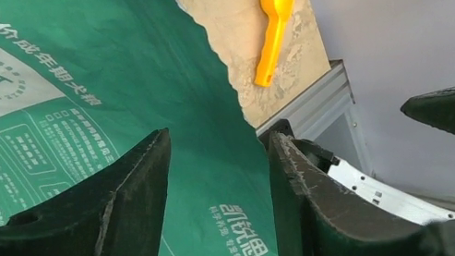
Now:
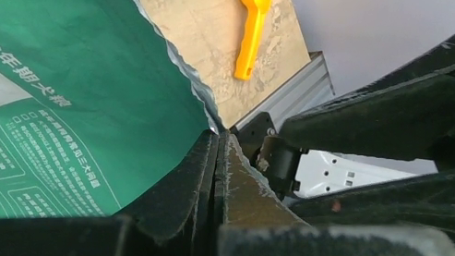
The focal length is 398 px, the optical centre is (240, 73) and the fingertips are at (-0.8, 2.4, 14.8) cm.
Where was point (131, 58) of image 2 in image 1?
[158, 60]
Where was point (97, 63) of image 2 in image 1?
[127, 64]
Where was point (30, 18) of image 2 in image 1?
[68, 21]
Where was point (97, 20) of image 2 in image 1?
[128, 23]
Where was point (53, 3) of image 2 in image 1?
[88, 7]
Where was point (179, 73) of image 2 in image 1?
[205, 75]
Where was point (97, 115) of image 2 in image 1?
[124, 114]
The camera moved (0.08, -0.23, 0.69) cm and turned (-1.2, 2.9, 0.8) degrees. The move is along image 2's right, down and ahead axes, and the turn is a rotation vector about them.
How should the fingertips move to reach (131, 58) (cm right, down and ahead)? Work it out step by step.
Same point in image 1: (158, 60)
Lens distortion: small
With the camera's turn undone = (158, 60) rotated by (1.2, -2.9, -0.8) degrees = (136, 53)
Disparity in x = 136 − 131 = 5 px, too small to triangulate
Depth by eye ≈ 14.2 cm
Right of the camera = (x − centre x) × depth / focal length = (131 − 240) × 14.2 / 398 = -3.9 cm
Down from the camera = (y − centre y) × depth / focal length = (58 − 73) × 14.2 / 398 = -0.5 cm
Offset = (right, down, depth) − fingertips = (-3.9, -0.5, 14.2) − (-0.8, 2.4, 14.8) = (-3.1, -2.9, -0.6) cm
Between the fingers? no
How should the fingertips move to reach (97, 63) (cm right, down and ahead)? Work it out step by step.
Same point in image 1: (127, 64)
Lens distortion: small
With the camera's turn undone = (127, 64) rotated by (1.2, -2.9, -0.8) degrees = (105, 57)
Disparity in x = 105 − 97 = 8 px, too small to triangulate
Depth by eye ≈ 14.6 cm
Right of the camera = (x − centre x) × depth / focal length = (97 − 240) × 14.6 / 398 = -5.2 cm
Down from the camera = (y − centre y) × depth / focal length = (63 − 73) × 14.6 / 398 = -0.4 cm
Offset = (right, down, depth) − fingertips = (-5.2, -0.4, 14.6) − (-0.8, 2.4, 14.8) = (-4.4, -2.8, -0.2) cm
Between the fingers? no
